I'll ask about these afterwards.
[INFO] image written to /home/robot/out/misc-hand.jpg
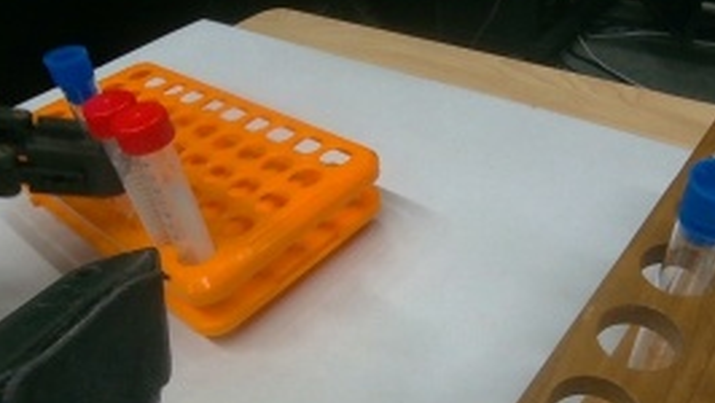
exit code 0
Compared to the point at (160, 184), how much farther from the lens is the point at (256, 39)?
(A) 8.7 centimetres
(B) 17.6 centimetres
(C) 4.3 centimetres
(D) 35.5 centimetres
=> (D)
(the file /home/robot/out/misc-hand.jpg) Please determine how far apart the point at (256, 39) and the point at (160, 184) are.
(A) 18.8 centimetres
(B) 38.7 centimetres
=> (B)
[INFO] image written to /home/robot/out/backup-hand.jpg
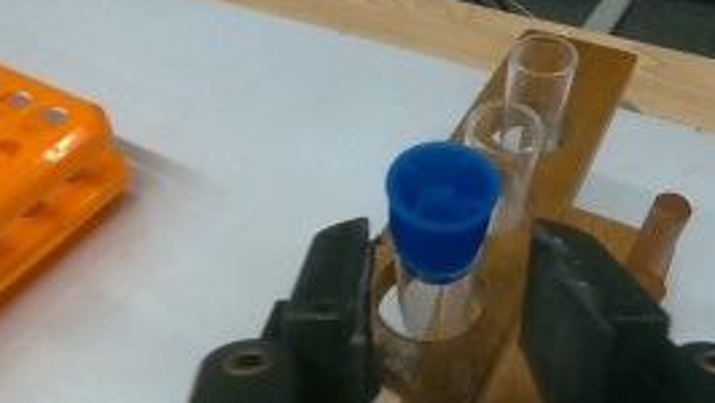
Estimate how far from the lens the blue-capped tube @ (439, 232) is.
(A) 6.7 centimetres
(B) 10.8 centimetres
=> (A)
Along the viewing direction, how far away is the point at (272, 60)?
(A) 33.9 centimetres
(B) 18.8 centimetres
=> (A)
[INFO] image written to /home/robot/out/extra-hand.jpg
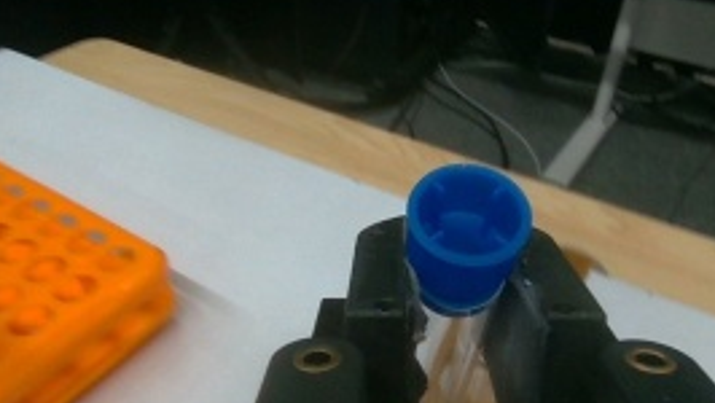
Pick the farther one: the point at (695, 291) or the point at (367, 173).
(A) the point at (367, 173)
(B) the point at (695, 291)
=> (A)
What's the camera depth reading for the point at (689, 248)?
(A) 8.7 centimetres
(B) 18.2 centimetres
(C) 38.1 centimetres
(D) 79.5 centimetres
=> (C)
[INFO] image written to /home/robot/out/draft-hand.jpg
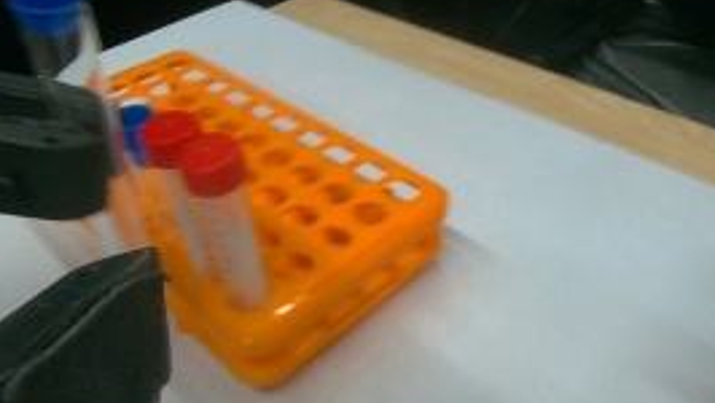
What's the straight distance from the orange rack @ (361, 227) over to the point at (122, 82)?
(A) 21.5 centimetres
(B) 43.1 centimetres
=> (A)
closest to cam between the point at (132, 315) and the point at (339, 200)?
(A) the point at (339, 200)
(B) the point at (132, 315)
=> (B)
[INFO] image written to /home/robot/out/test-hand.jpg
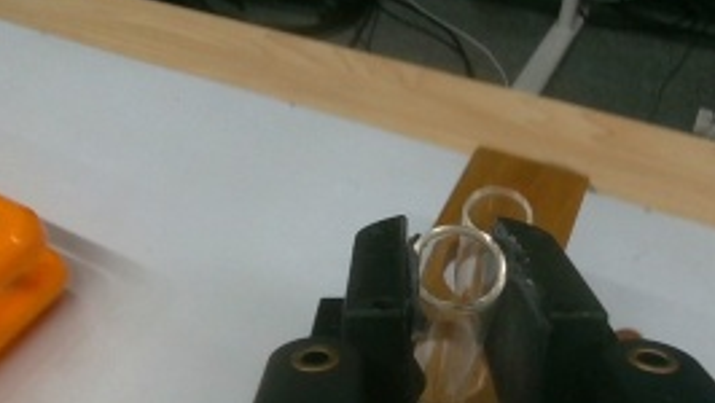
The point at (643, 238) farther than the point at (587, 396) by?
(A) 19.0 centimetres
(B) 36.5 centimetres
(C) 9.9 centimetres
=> (A)
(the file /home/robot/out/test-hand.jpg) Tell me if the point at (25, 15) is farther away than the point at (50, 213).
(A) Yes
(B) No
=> (A)
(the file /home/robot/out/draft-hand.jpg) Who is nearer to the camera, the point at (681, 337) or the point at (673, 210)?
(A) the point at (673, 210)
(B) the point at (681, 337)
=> (B)
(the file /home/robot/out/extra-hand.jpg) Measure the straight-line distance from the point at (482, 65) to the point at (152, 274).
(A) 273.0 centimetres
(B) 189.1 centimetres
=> (B)
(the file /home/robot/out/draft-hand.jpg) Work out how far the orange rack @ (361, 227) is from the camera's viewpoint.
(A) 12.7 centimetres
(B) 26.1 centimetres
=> (B)
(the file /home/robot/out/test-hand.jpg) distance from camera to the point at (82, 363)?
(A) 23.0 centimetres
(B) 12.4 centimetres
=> (A)
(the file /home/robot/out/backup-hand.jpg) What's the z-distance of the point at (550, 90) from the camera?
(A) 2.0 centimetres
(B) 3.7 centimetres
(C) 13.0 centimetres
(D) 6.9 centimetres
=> (C)
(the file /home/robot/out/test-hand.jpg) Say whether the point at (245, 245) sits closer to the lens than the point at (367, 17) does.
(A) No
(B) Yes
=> (B)
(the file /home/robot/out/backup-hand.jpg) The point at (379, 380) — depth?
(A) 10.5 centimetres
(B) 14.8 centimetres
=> (A)
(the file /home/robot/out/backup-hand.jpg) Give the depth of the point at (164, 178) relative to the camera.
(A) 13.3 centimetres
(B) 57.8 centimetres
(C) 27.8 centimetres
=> (C)
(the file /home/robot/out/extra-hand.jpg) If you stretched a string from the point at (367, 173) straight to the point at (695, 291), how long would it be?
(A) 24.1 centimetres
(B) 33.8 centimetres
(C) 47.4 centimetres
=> (A)
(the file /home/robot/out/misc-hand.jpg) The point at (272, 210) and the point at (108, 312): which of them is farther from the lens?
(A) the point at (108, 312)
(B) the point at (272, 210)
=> (B)
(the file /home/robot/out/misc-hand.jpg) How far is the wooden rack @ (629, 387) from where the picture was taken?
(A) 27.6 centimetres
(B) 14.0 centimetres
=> (B)
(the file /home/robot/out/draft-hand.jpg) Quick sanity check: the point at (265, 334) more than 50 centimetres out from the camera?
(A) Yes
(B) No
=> (B)
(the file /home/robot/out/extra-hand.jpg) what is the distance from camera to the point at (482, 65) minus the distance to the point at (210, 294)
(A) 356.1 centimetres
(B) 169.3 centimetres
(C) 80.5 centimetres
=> (B)
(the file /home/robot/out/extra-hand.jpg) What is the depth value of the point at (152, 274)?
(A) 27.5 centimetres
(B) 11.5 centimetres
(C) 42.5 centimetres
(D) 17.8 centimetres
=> (A)
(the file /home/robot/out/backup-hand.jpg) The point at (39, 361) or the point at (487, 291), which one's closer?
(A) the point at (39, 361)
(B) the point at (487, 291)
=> (B)
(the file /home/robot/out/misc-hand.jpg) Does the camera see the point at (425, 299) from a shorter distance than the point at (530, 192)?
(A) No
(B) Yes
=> (B)
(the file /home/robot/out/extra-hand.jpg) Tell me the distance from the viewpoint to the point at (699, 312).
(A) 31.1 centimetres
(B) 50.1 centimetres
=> (A)
